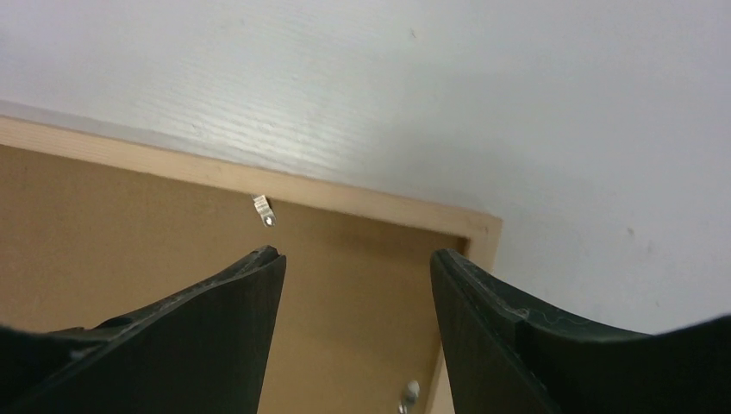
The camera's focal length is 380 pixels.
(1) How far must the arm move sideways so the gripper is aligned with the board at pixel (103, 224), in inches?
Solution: Left: 5.9 inches.
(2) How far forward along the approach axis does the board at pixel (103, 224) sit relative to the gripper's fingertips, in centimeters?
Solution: 5.1 centimeters.
